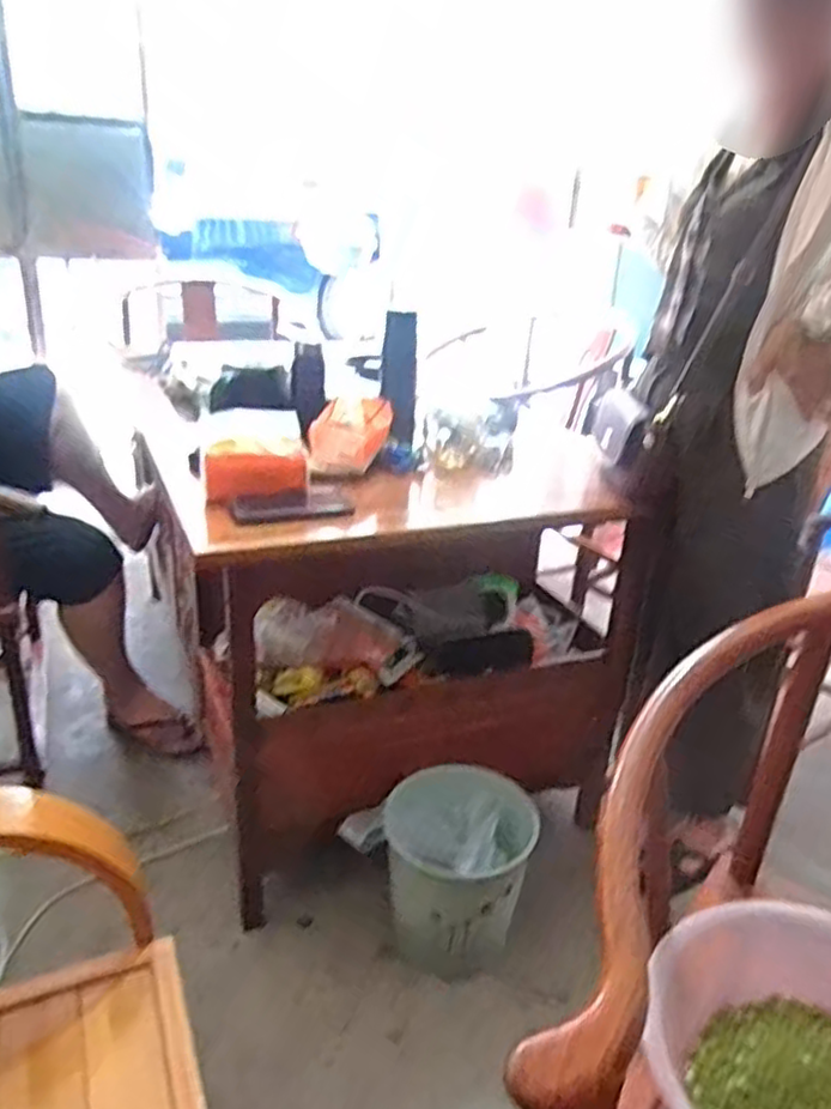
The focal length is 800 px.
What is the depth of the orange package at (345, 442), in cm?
122.6
